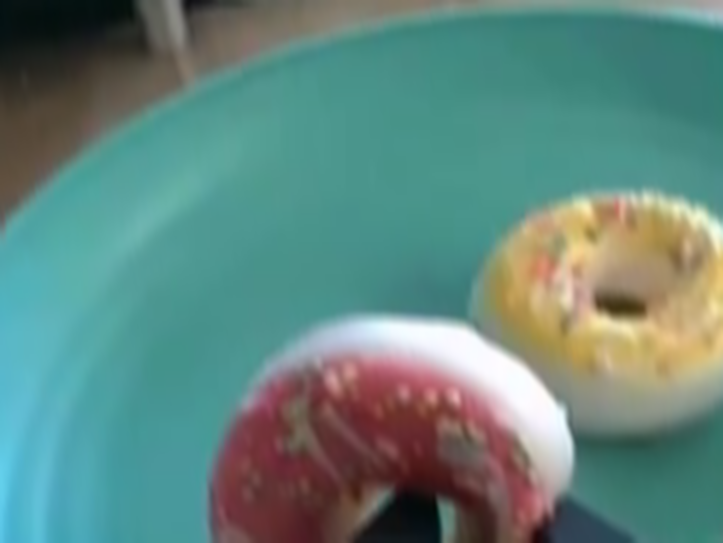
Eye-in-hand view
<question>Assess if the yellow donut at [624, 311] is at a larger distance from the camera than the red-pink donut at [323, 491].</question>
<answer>yes</answer>
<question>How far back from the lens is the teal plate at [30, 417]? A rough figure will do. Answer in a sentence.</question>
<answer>The teal plate at [30, 417] appears at a camera distance of 163 mm.</answer>
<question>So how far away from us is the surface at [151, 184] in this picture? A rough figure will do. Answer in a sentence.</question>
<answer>From the lens, the surface at [151, 184] is about 197 mm away.</answer>
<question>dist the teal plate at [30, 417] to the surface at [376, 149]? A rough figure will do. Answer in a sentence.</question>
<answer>The real-world distance between the teal plate at [30, 417] and the surface at [376, 149] is approximately 89 mm.</answer>
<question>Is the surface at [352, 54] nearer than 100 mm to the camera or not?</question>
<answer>no</answer>
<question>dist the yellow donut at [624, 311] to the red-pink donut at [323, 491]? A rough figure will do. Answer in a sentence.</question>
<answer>The yellow donut at [624, 311] and the red-pink donut at [323, 491] sit about 78 mm from each other.</answer>
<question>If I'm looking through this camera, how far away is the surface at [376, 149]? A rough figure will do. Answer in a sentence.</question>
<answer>The depth of the surface at [376, 149] is 207 mm.</answer>
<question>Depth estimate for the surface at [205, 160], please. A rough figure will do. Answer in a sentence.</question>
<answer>The distance between the lens and the surface at [205, 160] is 201 mm.</answer>
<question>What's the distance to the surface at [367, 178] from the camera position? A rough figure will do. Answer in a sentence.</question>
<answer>In camera coordinates, the surface at [367, 178] has a depth of 205 mm.</answer>
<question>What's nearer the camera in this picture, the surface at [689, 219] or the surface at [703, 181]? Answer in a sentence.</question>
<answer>From the camera's viewpoint, the closer of the surface at [689, 219] and the surface at [703, 181] is the surface at [689, 219].</answer>
